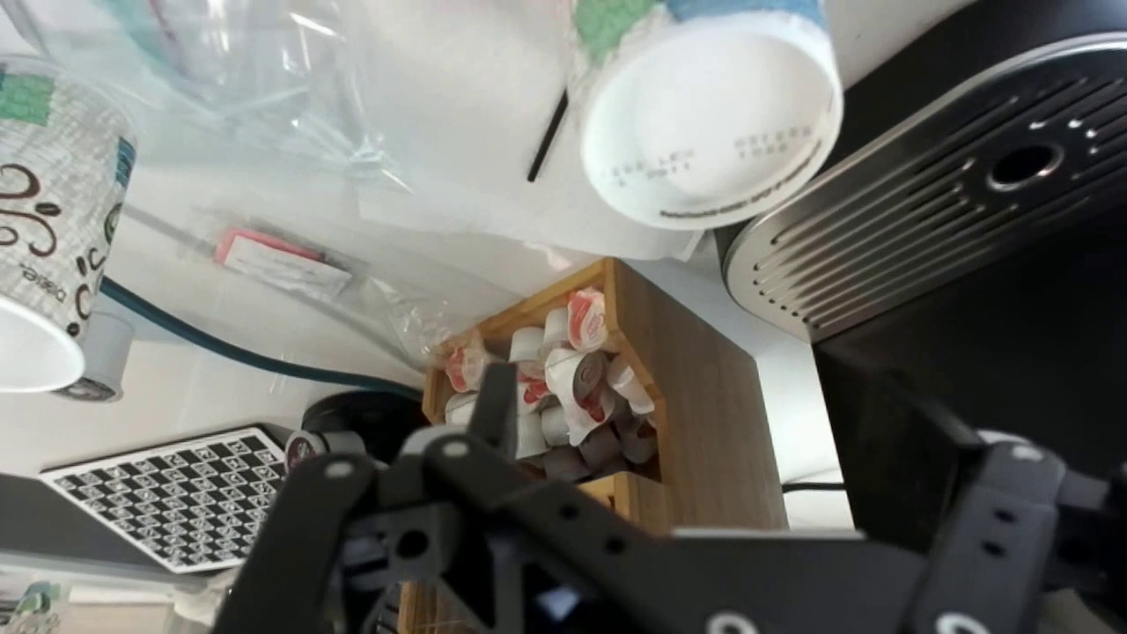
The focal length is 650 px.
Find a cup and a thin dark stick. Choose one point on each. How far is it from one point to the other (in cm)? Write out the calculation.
Cup: pixel (68, 142), depth ≈ 25.7 cm
Thin dark stick: pixel (557, 117), depth ≈ 28.9 cm
Difference in the image plane ≈ 19.5 cm
Depth difference = 28.9 - 25.7 = 3.2 cm
Total distance = √(difference in the image plane² + depth difference²) = √(19.5² + 3.2²) = 19.8 cm
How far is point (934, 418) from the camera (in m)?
0.130
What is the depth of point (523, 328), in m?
0.431
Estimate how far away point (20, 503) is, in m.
1.038
